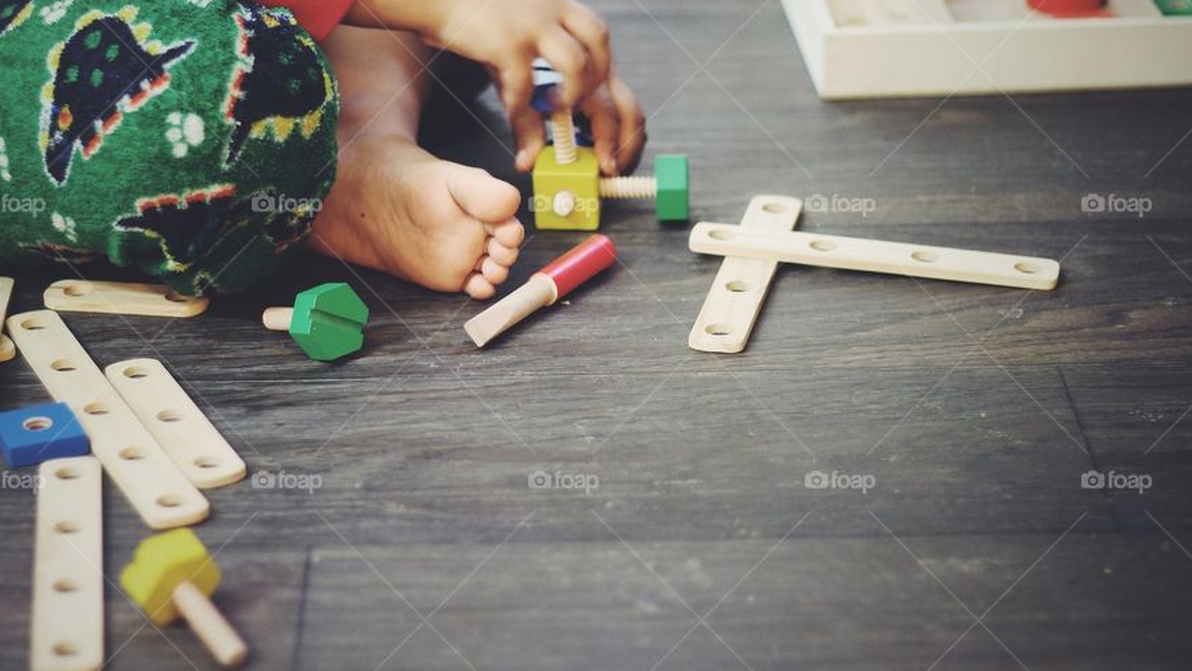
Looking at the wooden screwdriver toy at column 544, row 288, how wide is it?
0.017 m.
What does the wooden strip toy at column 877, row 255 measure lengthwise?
0.187 m.
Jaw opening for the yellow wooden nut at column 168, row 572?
0.034 m.
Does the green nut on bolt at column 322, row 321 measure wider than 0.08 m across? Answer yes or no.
No.
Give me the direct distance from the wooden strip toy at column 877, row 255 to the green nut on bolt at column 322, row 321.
0.284 m.
